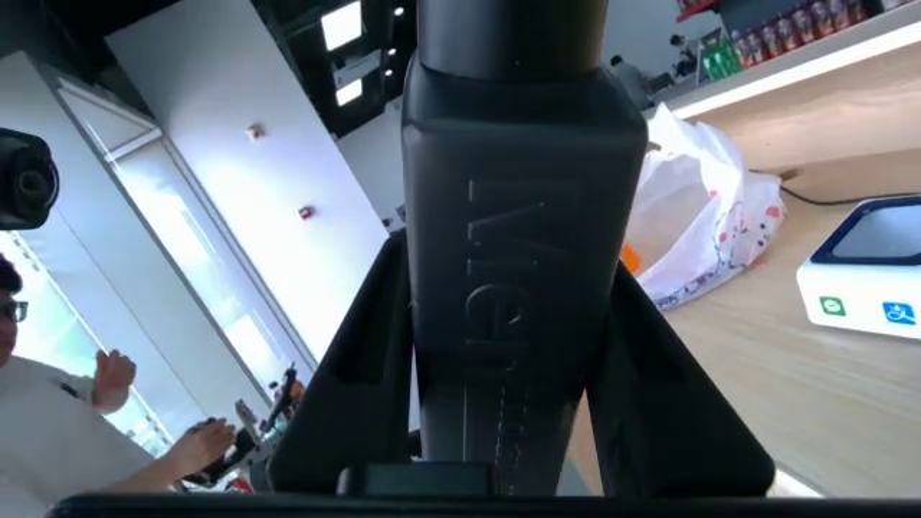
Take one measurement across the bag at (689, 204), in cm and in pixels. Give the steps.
True size ≈ 20.5 cm
Edge pixels: (644, 262), (736, 147)
Size in pixels = sqrt((736 - 644)^2 + (262 - 147)^2) = 147 px
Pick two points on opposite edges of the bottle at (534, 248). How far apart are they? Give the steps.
True size ≈ 3.4 cm
Edge pixels: (409, 248), (620, 248)
Size in pixels = 620 - 409 = 211 px
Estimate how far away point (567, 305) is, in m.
0.082
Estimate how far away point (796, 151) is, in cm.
78.7
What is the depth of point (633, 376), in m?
0.081
